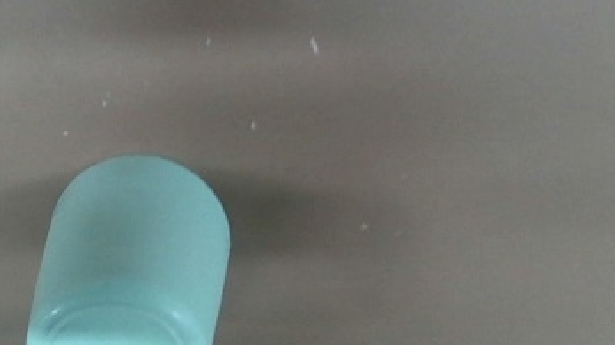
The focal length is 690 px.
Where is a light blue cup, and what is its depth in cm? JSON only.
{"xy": [137, 245], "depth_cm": 22.2}
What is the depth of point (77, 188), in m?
0.27
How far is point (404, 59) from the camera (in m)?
0.26
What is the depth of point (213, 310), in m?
0.24
